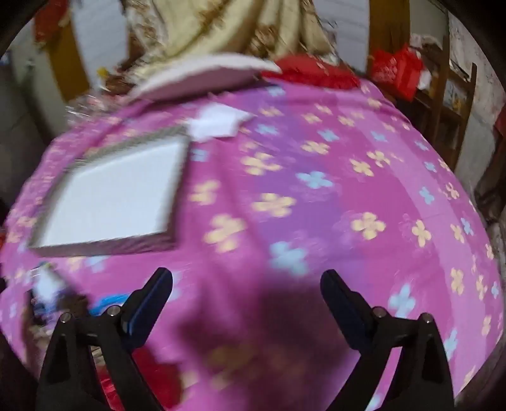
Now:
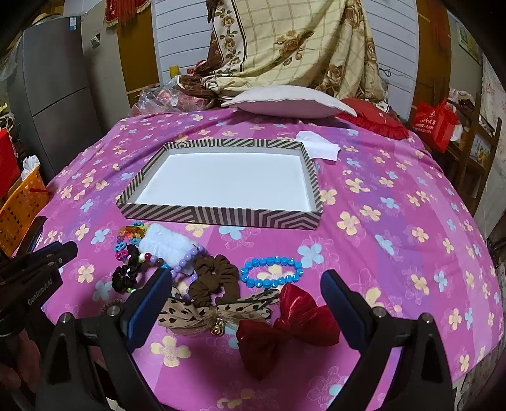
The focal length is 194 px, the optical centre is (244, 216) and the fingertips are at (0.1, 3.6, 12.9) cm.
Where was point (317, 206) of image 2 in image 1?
[165, 222]
